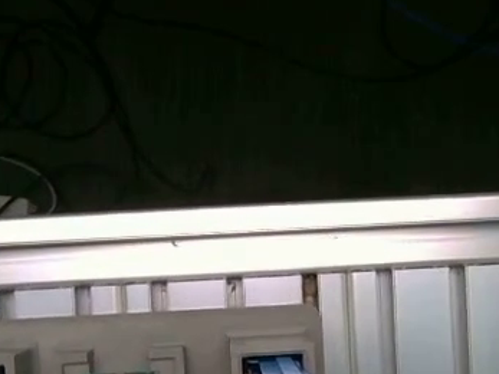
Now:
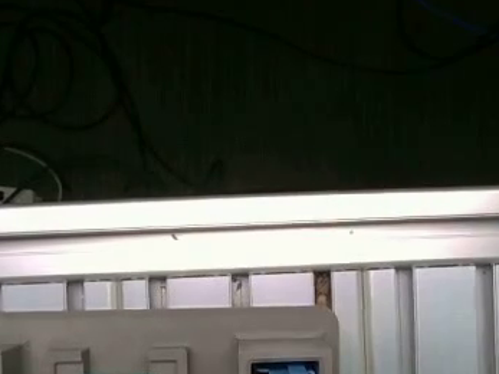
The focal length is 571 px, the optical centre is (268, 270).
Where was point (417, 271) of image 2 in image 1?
[396, 272]
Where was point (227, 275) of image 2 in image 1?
[223, 279]
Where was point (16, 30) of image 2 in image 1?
[9, 43]
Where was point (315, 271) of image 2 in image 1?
[303, 273]
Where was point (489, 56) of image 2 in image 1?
[471, 64]
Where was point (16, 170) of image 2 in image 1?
[11, 179]
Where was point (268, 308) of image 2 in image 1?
[259, 307]
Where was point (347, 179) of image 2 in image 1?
[335, 184]
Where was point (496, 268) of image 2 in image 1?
[468, 269]
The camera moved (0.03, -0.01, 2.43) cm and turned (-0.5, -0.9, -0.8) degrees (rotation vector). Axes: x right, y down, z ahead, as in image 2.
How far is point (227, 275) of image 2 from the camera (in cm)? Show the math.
Same point in image 1: (223, 279)
Lens distortion: small
Corrected for the turn = (223, 279) rotated by (0.5, 0.9, 0.8) degrees = (232, 273)
Shift in x = 232 − 227 = 5 px, too small to triangulate
Depth by eye ≈ 27.6 cm
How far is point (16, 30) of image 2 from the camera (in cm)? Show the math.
Same point in image 1: (9, 43)
Lens distortion: small
Corrected for the turn = (9, 43) rotated by (0.5, 0.9, 0.8) degrees = (22, 35)
Shift in x = 22 − 16 = 6 px, too small to triangulate
Depth by eye ≈ 108.7 cm
